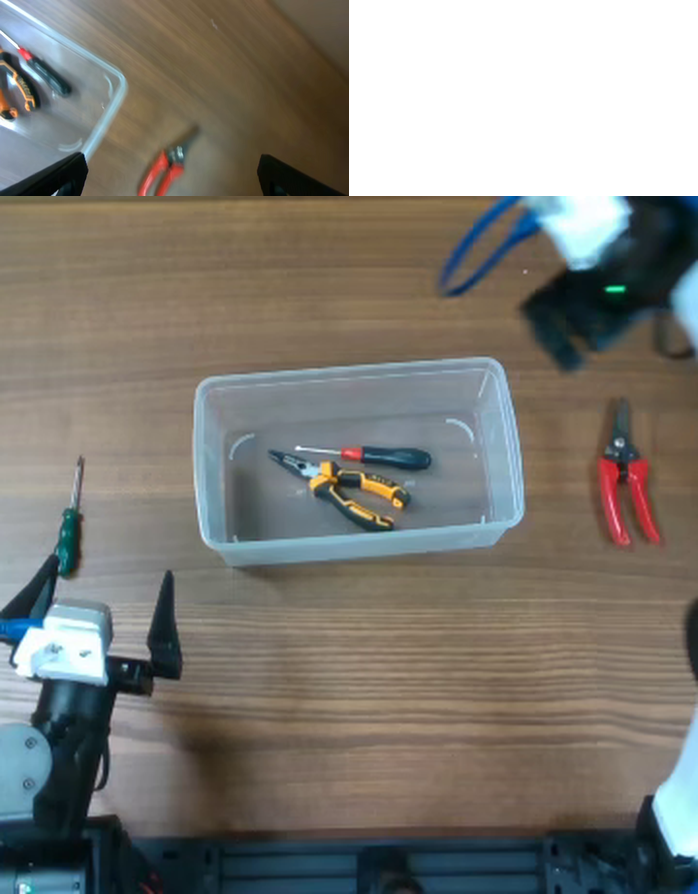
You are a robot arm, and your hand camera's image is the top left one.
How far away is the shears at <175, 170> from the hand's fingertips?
approx 25.9 centimetres
